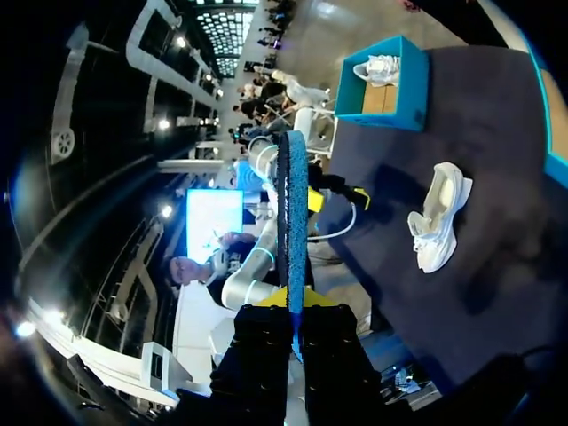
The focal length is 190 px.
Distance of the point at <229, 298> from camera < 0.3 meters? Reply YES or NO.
NO
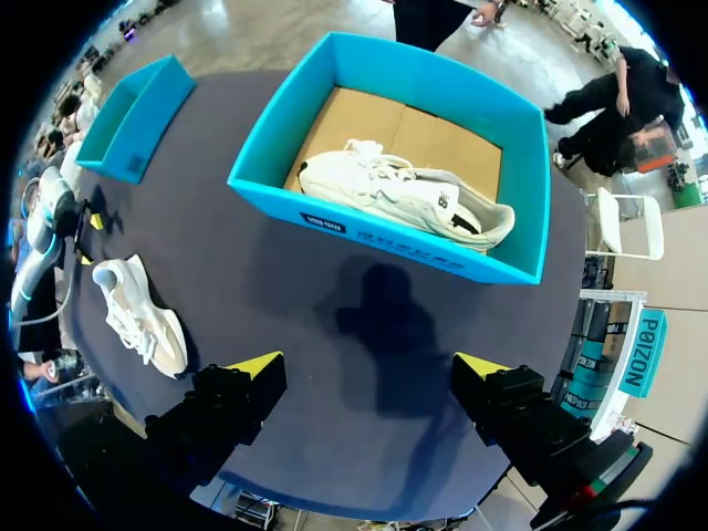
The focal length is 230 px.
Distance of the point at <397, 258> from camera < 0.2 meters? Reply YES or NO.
NO
